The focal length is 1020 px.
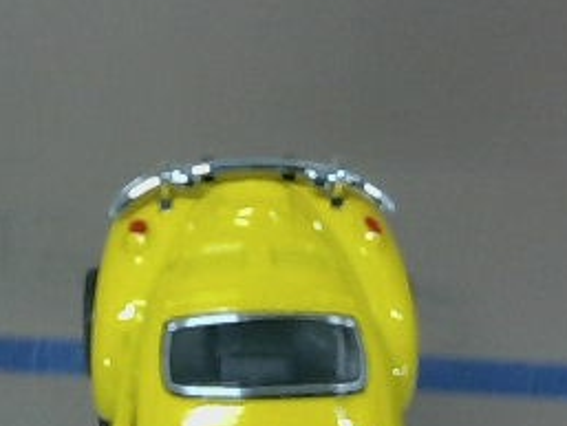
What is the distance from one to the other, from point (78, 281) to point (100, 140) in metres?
0.037

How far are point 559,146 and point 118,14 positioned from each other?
11.8cm

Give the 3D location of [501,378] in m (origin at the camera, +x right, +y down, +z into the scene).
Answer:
(0.058, 0.045, 0.280)

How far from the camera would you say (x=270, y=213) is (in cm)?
15.3

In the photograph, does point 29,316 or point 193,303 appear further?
point 29,316

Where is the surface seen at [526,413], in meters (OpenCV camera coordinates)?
(0.065, 0.055, 0.283)

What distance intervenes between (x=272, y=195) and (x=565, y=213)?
142mm

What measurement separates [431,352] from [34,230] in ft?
0.360

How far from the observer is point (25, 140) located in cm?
25.2

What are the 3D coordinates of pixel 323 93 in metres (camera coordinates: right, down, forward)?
(0.010, -0.030, 0.261)

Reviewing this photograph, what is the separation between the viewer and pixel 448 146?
10.52 inches

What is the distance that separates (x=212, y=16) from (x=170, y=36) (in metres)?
0.011

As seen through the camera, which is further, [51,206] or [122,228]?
[51,206]

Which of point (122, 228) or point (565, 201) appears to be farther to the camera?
point (565, 201)

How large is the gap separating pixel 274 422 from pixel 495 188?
5.86 inches

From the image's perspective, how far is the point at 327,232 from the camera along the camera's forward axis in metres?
0.155

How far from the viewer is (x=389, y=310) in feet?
0.505

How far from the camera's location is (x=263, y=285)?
0.477ft

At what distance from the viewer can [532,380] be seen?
0.281 meters

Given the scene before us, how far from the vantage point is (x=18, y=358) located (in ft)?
0.857

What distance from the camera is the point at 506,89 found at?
26.7 centimetres
